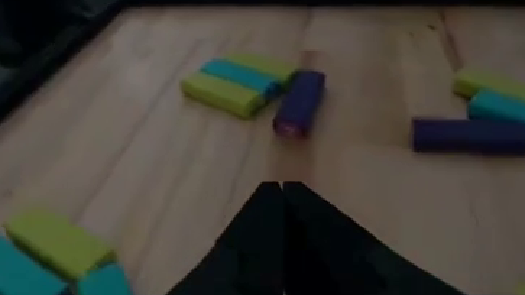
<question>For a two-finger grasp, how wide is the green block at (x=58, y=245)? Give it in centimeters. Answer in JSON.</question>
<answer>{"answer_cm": 2.6}</answer>
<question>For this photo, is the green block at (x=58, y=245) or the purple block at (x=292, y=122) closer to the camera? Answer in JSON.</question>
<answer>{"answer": "green block"}</answer>
